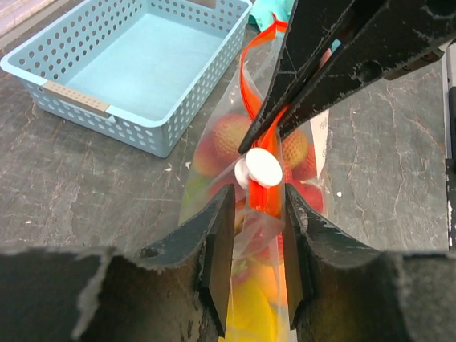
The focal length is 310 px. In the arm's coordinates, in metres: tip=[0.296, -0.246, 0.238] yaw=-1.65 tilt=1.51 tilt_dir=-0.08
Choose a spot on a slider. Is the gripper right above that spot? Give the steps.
Slider: pixel (264, 167)
Spot straight below the gripper: (238, 291)
Error right in the picture ≈ 0.000 m
Error up in the picture ≈ -0.011 m, after correcting for the viewing angle (in raw pixels, the point is above the landing spot)
Picture right, in the arm's axes = (cos(yaw), sin(yaw)) = (cos(-1.65), sin(-1.65)) = (-0.079, -0.997)
Picture up, in the arm's axes = (-sin(yaw), cos(yaw)) = (0.997, -0.079)
Move = error right × picture right + error up × picture up = 0.000 × (-0.079, -0.997) + (-0.011) × (0.997, -0.079) = (-0.011, 0.001) m
Target = tip + move = (0.296, -0.246) + (-0.011, 0.001) = (0.285, -0.245) m
Length of the move = √((-0.011)² + 0.001²) = 0.011 m
Lined up (within 0.02 m)? 0.011 < 0.02, so yes
